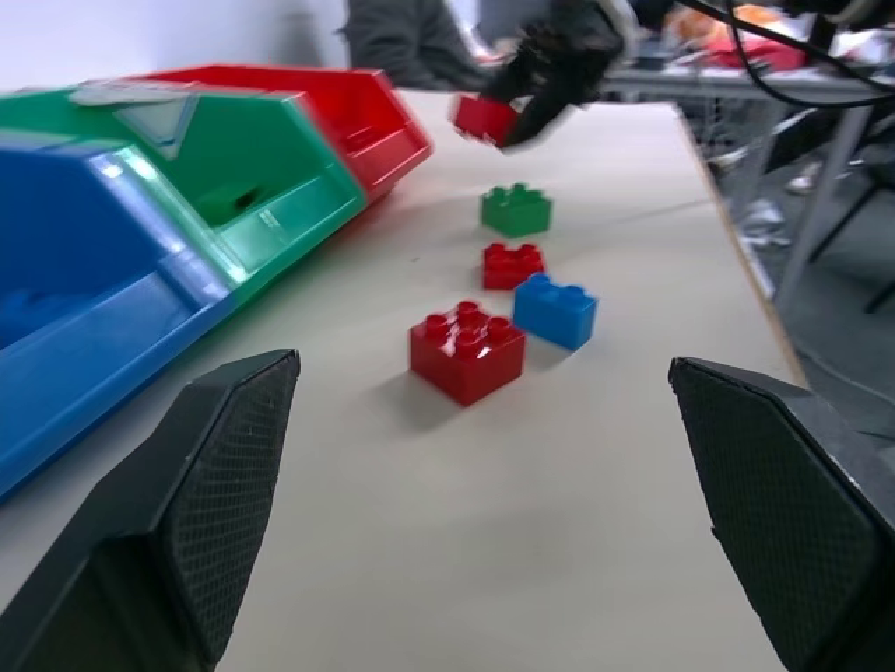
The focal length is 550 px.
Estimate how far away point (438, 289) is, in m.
0.28
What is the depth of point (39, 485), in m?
0.17
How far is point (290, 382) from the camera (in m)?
0.10
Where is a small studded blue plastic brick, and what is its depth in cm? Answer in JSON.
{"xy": [557, 314], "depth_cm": 23.3}
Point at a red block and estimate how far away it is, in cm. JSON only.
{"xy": [467, 350], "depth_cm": 19.7}
